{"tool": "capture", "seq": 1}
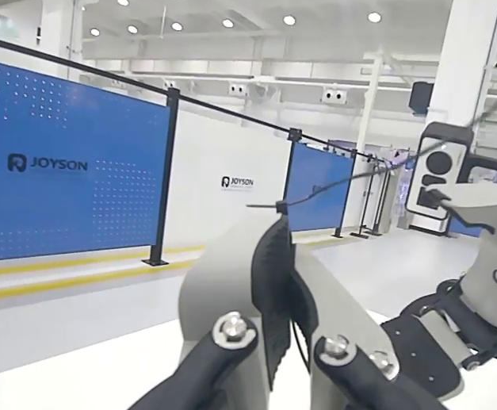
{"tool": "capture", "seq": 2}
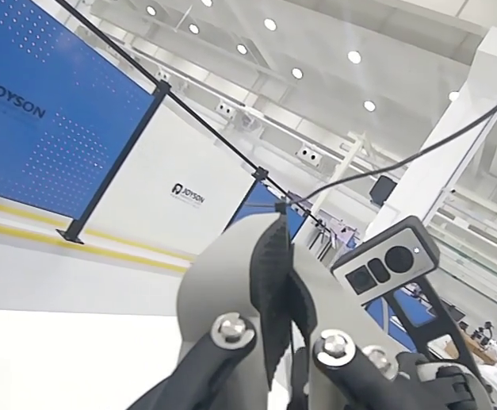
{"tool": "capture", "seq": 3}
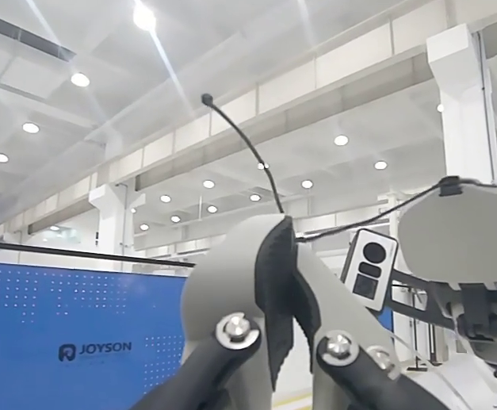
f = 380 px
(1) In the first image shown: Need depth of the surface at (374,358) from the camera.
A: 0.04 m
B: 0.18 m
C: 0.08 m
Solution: C
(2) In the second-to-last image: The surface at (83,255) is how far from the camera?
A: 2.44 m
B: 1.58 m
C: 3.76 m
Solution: A
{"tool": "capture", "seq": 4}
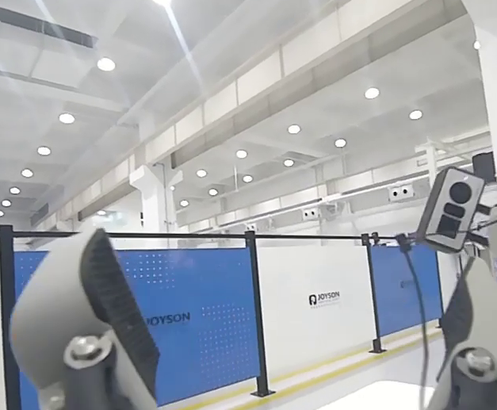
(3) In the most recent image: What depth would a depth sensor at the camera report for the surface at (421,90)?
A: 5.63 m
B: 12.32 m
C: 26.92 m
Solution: A
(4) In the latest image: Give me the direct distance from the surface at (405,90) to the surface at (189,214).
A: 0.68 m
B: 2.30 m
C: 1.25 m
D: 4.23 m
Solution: D
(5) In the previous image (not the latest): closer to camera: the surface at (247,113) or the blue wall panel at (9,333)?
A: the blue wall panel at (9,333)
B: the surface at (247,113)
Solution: A
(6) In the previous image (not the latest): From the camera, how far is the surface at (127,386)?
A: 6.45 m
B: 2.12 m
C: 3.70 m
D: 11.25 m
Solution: B
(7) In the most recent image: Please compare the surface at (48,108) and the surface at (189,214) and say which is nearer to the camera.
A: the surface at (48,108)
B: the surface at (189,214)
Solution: A
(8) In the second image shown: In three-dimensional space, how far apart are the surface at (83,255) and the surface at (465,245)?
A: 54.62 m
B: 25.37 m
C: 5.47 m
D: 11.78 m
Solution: C
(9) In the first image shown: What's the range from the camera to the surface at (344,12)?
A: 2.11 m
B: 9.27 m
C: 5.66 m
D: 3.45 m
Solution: C
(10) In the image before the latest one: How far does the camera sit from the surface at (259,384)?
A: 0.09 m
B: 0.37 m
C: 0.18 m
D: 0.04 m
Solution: A
